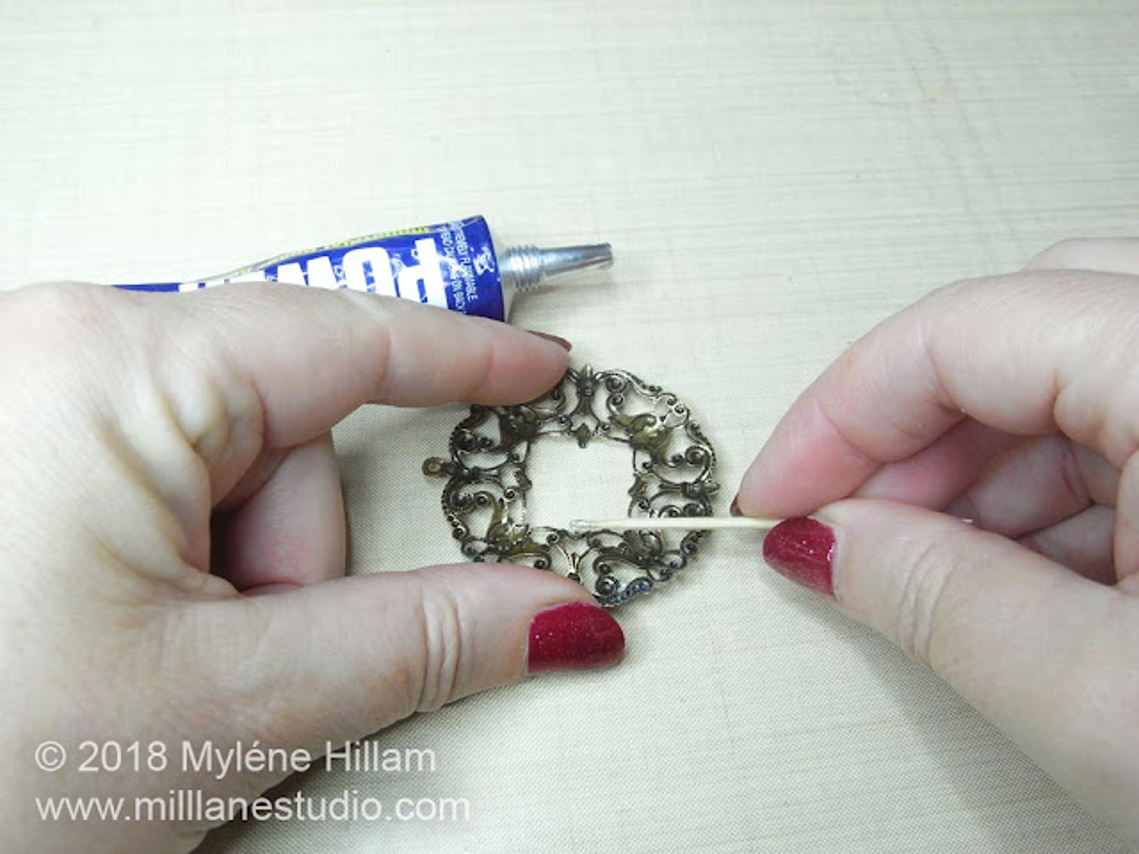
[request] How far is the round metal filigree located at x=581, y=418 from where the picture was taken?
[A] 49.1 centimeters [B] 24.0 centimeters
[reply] [B] 24.0 centimeters
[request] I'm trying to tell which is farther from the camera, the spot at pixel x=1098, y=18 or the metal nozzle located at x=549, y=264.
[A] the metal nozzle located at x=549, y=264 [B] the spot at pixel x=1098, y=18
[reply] [B] the spot at pixel x=1098, y=18
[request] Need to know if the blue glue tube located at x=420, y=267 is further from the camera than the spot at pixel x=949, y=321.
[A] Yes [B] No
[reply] [A] Yes
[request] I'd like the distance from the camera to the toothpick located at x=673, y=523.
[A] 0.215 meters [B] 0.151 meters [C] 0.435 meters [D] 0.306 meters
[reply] [A] 0.215 meters
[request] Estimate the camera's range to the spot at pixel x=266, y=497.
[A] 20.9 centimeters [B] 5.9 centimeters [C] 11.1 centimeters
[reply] [A] 20.9 centimeters
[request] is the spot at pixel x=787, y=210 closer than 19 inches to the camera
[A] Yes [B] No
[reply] [A] Yes
